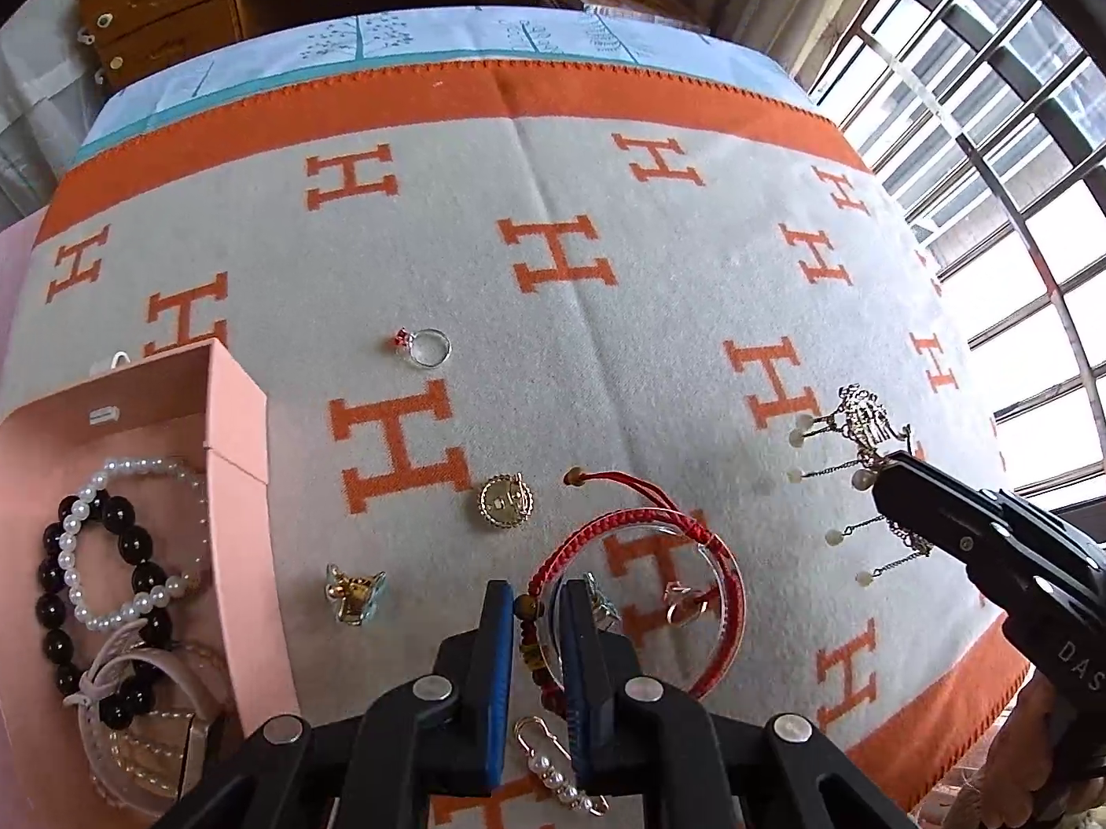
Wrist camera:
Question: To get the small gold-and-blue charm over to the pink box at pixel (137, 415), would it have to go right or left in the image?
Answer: left

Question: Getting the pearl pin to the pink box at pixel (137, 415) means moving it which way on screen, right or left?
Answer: left

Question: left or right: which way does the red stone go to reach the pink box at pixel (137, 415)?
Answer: left

